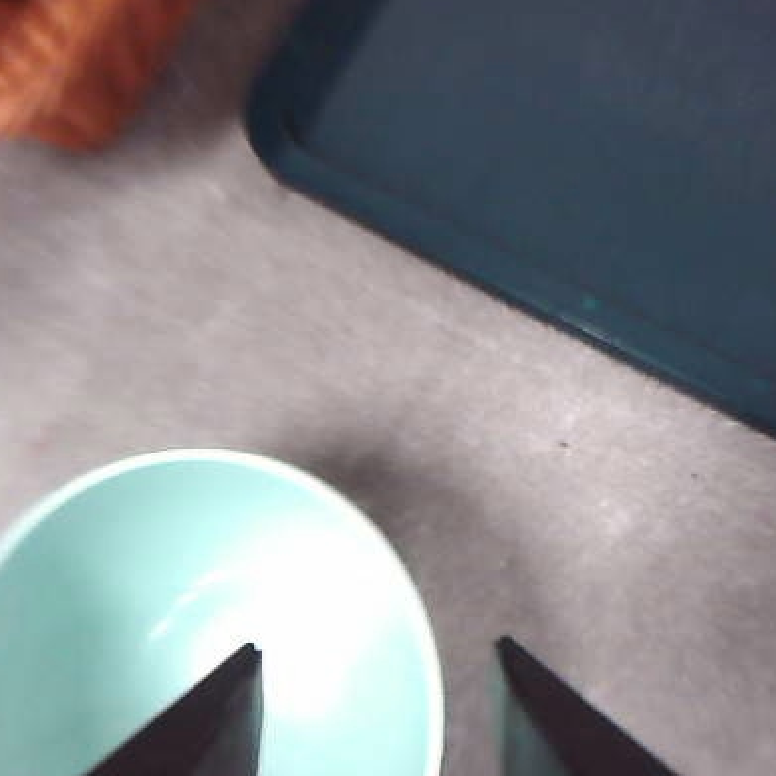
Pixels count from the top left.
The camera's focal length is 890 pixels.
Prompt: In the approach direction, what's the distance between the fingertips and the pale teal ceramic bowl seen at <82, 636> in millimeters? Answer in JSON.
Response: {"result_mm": 102}

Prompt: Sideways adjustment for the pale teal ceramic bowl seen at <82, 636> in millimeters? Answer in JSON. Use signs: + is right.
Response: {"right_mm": -78}

